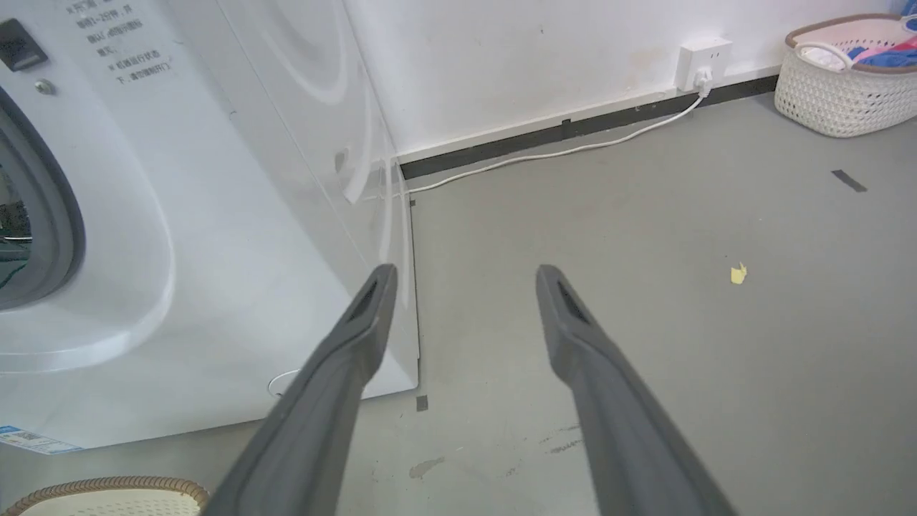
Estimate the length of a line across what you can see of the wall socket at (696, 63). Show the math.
Real size ≈ 10.9 cm
Edge pixels: (678, 60), (725, 68)
Apparent size = √((725 − 678)² + (68 − 60)²) = 48 px
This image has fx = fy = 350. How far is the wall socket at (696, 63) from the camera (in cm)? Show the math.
Depth = focal length × real size / apparent size = 350 × 10.9 / 48 = 79.5 cm
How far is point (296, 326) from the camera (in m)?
0.348
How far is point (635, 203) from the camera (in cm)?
68.7
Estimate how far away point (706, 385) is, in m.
0.457
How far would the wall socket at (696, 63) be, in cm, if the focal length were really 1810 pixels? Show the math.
Depth = focal length × real size / apparent size = 1810 × 10.9 / 48 = 411.0 cm
